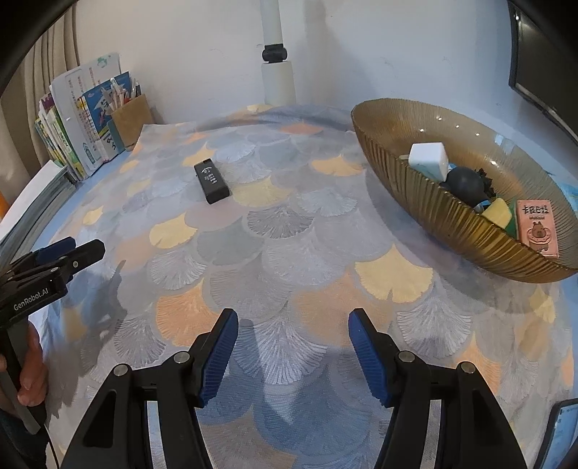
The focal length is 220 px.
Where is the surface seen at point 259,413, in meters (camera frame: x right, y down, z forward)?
(-0.017, 0.085, 0.096)

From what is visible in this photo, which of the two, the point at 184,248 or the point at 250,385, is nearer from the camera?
the point at 250,385

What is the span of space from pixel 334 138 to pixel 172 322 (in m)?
0.272

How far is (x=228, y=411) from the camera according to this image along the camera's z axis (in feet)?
0.320

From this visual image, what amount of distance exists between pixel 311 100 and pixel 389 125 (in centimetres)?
19.6

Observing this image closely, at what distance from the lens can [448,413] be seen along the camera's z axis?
0.047 metres

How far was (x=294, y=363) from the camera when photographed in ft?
0.374

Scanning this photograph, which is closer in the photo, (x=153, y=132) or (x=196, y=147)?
(x=196, y=147)

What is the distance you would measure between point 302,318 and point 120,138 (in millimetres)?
602

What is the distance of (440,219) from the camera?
100mm

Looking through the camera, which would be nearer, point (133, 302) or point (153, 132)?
point (133, 302)

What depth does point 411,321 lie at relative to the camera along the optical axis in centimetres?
12.0

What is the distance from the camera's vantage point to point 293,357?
0.381ft

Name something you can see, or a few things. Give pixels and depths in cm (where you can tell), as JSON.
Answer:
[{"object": "pink box", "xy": [538, 227]}, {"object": "dark ball", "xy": [466, 184], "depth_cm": 13.5}, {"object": "white block", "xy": [430, 161], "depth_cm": 14.1}, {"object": "ribbed amber bowl", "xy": [415, 188], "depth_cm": 10.3}, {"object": "white lamp post", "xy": [276, 72], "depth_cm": 23.6}]

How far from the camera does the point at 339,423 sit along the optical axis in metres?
0.090

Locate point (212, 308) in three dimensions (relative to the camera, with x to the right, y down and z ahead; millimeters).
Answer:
(-52, 36, 138)

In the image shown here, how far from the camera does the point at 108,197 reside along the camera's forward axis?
257mm

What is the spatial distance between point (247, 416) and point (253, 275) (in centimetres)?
9.2
